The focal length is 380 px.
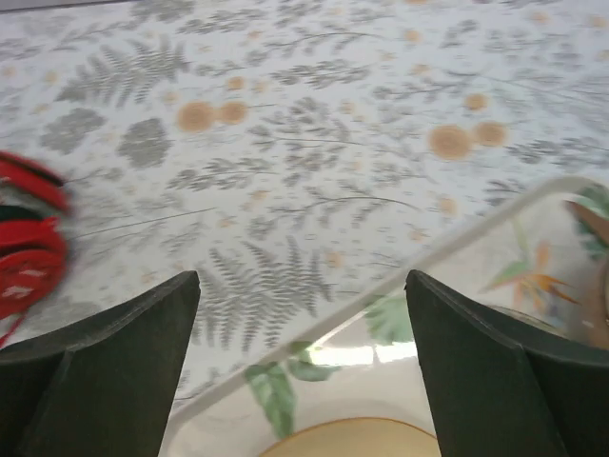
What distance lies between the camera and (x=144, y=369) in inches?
3.92

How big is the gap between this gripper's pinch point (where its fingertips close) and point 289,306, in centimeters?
18.2

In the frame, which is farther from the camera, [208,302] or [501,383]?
[208,302]

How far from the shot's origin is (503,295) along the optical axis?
1.005ft

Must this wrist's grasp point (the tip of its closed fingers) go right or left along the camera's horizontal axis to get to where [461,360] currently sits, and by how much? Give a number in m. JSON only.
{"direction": "right", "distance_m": 0.043}

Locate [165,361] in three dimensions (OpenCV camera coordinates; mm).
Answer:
(-43, 40, 114)

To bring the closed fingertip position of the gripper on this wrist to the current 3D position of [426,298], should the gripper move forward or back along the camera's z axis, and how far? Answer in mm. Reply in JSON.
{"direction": "back", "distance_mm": 24}

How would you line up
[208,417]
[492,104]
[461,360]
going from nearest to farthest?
[461,360], [208,417], [492,104]

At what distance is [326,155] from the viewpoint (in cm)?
36.9

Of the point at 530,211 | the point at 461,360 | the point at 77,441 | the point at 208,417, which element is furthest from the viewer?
the point at 530,211

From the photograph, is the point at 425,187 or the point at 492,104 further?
the point at 492,104

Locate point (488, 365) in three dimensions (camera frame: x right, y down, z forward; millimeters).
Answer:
(41, 30, 83)

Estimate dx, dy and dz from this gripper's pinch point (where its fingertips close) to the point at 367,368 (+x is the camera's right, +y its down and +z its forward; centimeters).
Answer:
(5.2, 8.9, 14.8)

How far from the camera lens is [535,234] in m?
0.322

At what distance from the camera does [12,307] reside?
1.010 ft

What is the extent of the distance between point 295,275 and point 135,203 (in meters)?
0.177

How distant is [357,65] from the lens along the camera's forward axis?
15.80 inches

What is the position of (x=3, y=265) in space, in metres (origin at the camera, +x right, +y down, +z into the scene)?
(-0.231, 0.025, 0.283)

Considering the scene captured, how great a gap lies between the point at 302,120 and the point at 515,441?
35.1 centimetres

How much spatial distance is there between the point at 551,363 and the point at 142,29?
0.524 metres

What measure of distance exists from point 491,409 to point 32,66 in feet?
1.856

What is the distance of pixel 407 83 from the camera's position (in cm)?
38.9

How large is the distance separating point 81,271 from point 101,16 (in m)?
0.326

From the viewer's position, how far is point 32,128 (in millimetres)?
411

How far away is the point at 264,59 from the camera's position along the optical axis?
1.361 ft

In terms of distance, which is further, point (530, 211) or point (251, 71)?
point (251, 71)

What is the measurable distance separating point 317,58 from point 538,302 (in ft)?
1.058
